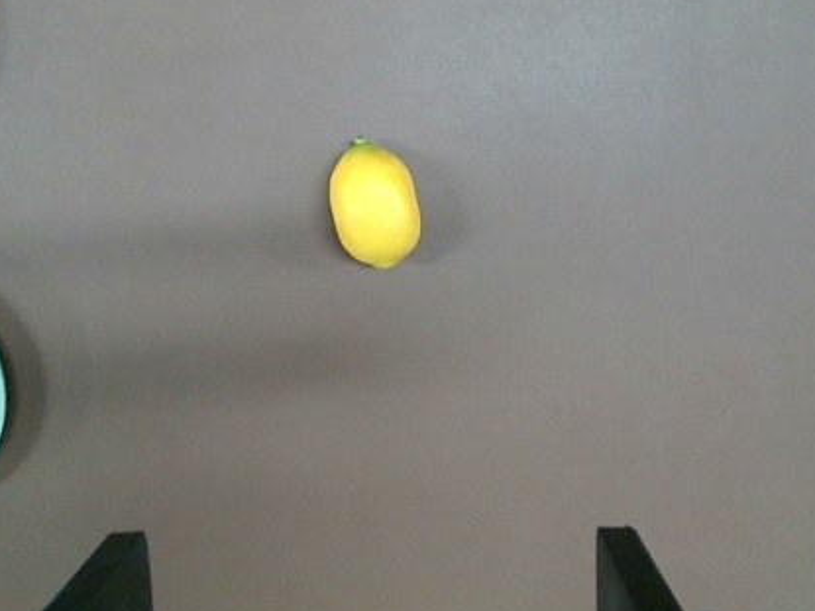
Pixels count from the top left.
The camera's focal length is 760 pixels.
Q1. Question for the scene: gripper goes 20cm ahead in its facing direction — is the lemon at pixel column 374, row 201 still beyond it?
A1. yes

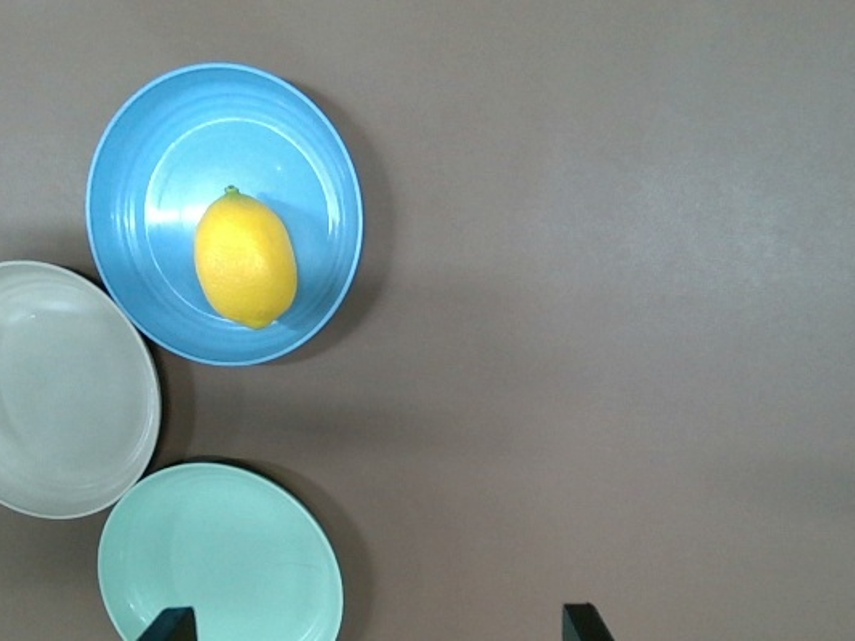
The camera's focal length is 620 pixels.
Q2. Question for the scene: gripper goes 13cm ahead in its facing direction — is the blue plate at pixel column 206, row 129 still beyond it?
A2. yes

